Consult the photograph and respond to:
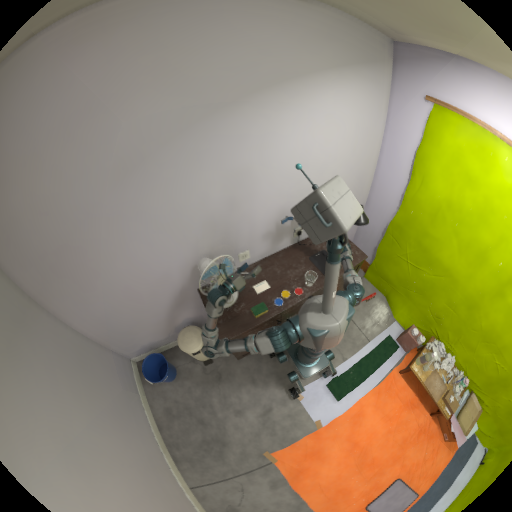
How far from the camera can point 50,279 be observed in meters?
0.671

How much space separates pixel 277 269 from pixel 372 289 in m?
1.383

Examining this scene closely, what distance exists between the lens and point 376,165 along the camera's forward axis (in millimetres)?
1455

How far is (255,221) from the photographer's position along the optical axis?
122.4 centimetres

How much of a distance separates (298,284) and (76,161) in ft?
4.713

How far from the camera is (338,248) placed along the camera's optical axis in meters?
0.568

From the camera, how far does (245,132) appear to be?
798 millimetres

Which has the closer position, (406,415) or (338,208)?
(338,208)

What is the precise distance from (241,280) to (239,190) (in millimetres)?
492

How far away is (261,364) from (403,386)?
1476mm

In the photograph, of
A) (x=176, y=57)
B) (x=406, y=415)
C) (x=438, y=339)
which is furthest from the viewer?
(x=438, y=339)

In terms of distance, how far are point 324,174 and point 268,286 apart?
0.873m

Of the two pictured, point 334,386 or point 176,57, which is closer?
point 176,57

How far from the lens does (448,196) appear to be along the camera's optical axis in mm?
908

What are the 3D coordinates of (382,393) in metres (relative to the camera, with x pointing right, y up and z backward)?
(1.187, -1.291, -1.266)

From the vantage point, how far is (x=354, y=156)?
1246 millimetres

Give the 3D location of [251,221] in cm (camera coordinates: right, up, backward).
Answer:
(-2.8, 21.3, -120.7)

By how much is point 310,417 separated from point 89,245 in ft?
6.571

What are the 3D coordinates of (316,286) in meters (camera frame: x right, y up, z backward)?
(0.420, -0.212, -1.316)

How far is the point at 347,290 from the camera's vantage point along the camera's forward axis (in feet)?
2.972

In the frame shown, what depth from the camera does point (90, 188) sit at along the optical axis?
591mm

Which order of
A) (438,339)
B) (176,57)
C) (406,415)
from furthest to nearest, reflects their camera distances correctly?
1. (438,339)
2. (406,415)
3. (176,57)
